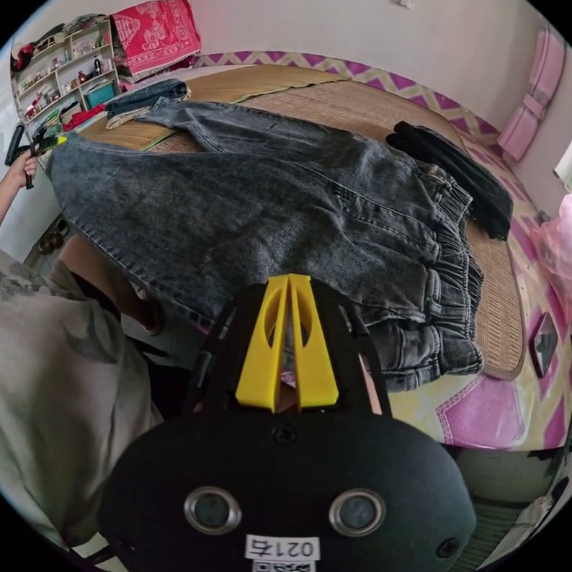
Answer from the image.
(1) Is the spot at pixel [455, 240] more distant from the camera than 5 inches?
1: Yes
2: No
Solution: 1: Yes
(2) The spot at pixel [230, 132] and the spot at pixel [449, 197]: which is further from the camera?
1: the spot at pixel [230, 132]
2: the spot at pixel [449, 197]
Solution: 1: the spot at pixel [230, 132]
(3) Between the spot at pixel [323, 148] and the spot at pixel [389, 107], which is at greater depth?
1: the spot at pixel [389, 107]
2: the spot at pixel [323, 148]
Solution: 1: the spot at pixel [389, 107]
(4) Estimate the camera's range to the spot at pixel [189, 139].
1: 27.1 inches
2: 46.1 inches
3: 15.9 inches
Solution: 3: 15.9 inches
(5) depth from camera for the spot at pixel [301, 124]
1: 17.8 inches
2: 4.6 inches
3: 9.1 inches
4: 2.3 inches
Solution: 1: 17.8 inches
